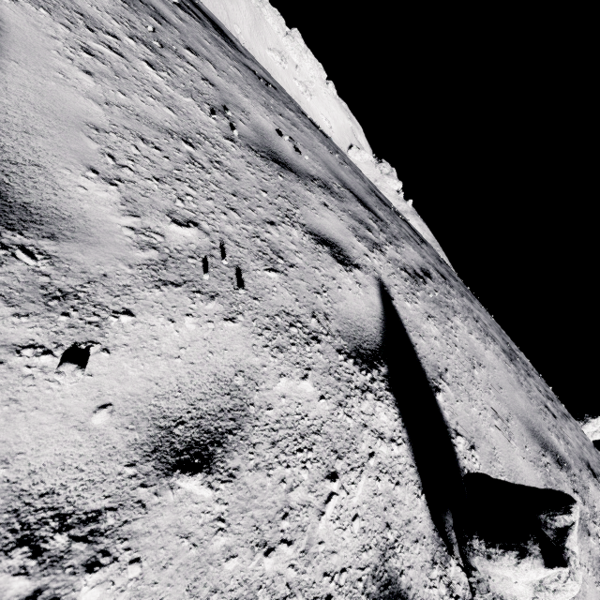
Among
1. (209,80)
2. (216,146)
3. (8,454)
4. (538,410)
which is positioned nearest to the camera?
(8,454)

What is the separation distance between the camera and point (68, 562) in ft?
2.59

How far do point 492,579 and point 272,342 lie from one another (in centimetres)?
154

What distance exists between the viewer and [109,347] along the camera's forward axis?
3.50 ft

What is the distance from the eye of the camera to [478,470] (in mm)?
2334

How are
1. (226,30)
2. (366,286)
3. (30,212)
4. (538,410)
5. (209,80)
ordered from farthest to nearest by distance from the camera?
(226,30) → (538,410) → (209,80) → (366,286) → (30,212)

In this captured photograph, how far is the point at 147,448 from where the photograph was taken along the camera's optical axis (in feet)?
3.29

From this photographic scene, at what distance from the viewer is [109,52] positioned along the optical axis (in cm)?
209

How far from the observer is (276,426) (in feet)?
4.41

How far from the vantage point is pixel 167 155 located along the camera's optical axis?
1.88m

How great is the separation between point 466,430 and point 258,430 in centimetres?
209

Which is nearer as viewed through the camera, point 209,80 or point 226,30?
point 209,80

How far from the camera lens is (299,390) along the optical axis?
5.00 feet

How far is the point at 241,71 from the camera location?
4.18 m

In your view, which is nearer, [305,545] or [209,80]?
[305,545]

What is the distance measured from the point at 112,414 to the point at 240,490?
0.54 metres

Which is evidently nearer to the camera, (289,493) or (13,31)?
(289,493)

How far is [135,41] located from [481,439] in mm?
4441

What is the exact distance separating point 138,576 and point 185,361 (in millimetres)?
645

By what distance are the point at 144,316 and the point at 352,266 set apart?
1988mm

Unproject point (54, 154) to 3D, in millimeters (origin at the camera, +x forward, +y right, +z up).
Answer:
(1340, -1095, 651)

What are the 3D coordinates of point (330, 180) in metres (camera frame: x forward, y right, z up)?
(3.88, 0.39, 1.55)

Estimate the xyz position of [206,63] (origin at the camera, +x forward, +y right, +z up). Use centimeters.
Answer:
(327, -102, 258)
